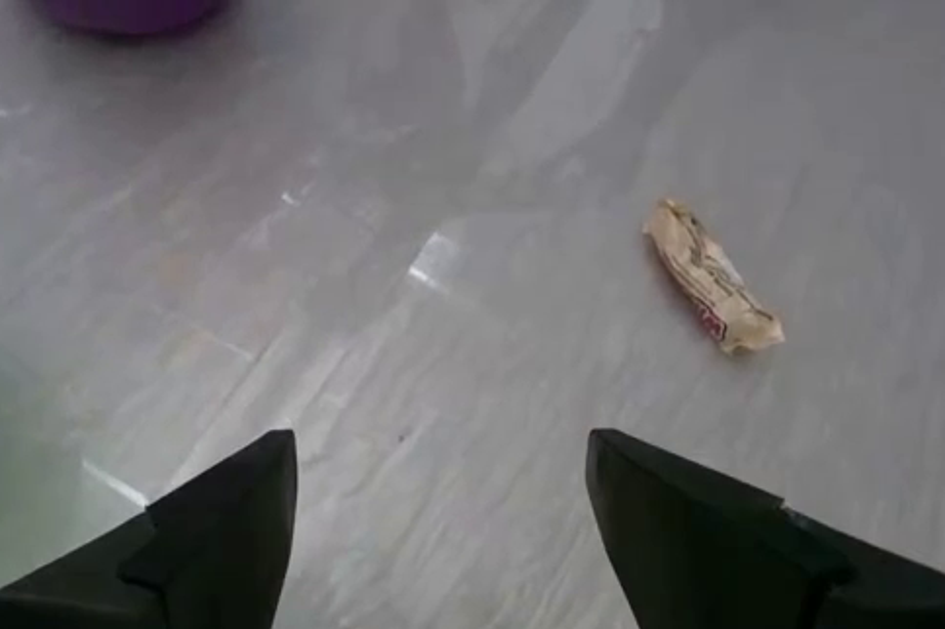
> how long is the tan candy actually, not in the image
Give it in inches.
3.0
> Could you estimate how far the tan candy is from the camera? Give it in inches.
10.6
